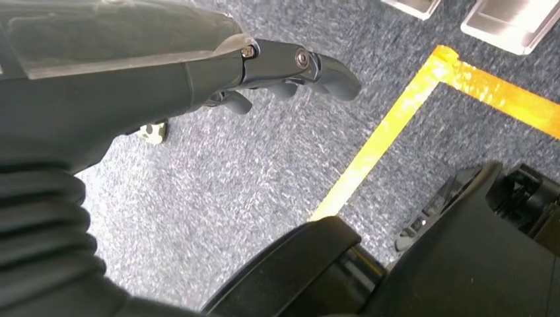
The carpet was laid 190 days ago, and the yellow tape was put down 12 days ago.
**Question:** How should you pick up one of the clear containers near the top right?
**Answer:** Gently, by its sides

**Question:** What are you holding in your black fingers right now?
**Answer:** Nothing

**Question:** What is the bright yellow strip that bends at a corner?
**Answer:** Tape on the floor

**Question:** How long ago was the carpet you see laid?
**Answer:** 190 days ago

**Question:** Seen from the camera, which is farther off, the carpet at (197, 191) or the point at (439, 74)?
**Answer:** Between the carpet at (197, 191) and the point at (439, 74), the more distant from the lens is the carpet at (197, 191).

